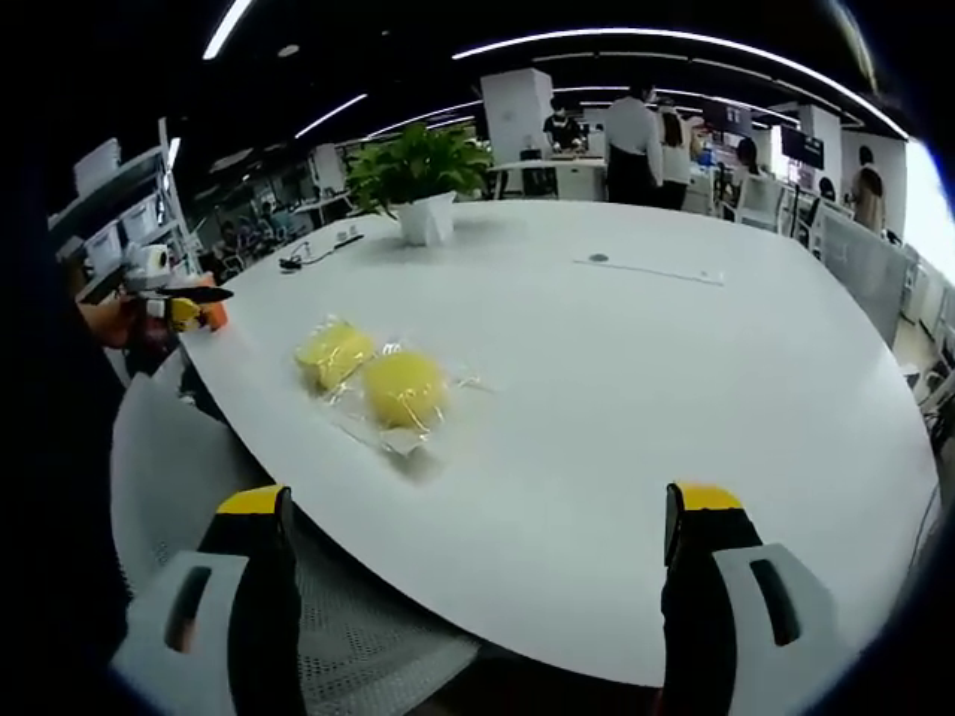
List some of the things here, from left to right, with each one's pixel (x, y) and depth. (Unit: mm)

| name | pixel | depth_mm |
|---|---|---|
| black cable | [291, 264] | 919 |
| yellow plastic-wrapped sponge | [333, 354] | 360 |
| yellow plastic-wrapped sponge | [403, 388] | 289 |
| green potted plant | [415, 178] | 628 |
| white cabinet | [585, 184] | 2662 |

